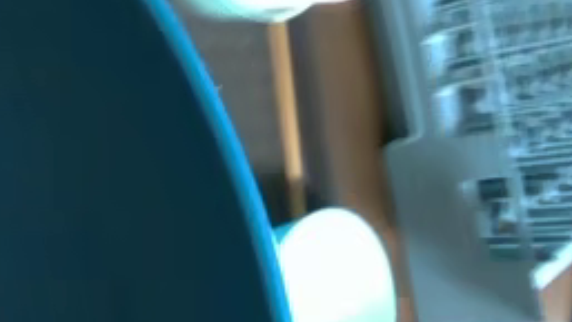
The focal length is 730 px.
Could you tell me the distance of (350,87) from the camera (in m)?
0.53

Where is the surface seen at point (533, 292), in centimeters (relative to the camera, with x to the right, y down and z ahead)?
(17.4, 9.1, 51.3)

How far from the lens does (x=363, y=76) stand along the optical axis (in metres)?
0.55

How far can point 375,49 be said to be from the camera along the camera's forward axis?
0.56m

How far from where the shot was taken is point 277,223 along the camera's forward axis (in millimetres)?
461

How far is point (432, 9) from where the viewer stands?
517mm

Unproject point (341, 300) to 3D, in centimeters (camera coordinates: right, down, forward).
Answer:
(3.5, 8.7, 45.9)

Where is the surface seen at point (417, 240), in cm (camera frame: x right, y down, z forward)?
(10.0, 6.0, 55.8)

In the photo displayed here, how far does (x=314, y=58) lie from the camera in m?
0.51

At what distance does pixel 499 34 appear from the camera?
694mm

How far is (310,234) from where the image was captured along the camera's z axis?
42.3cm

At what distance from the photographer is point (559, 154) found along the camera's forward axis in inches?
29.56
